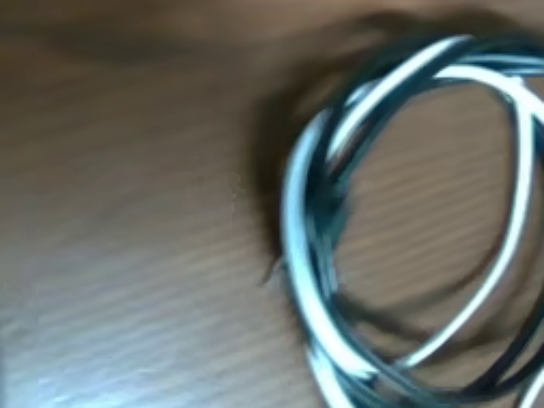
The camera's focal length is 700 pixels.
From the surface at <510, 123> to the surface at <489, 7> it is 3.6cm.
From the surface at <134, 323> to the surface at <383, 232> it is 7.5cm.
The vector from the surface at <532, 1> to the surface at <362, 22> has a length of 6.1cm.
The camera is separated from the surface at <383, 232> by 20.2cm.
